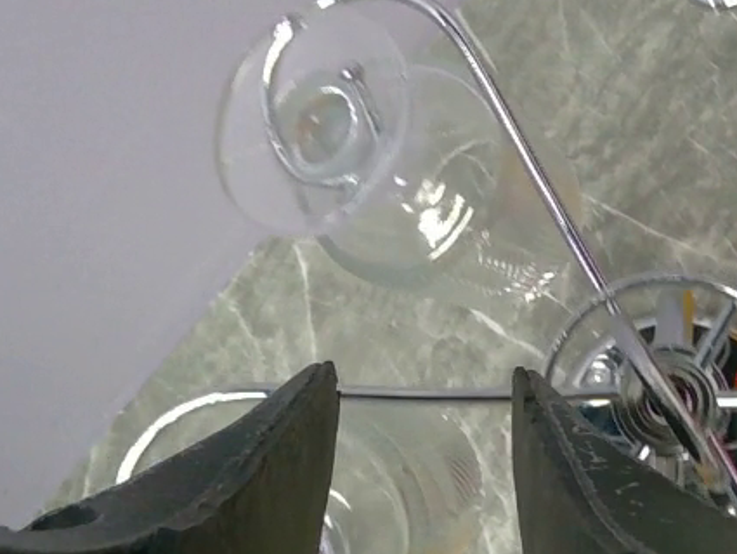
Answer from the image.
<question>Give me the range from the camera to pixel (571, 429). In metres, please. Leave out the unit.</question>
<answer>0.104</answer>
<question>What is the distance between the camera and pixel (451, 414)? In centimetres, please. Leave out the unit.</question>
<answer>50.1</answer>
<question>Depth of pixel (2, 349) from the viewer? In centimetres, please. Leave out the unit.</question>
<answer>50.9</answer>
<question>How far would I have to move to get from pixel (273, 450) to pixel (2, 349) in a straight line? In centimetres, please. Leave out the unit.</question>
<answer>46.7</answer>
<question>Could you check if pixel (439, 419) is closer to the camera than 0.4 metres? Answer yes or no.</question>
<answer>No.</answer>
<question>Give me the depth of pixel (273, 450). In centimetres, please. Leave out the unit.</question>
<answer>10.0</answer>
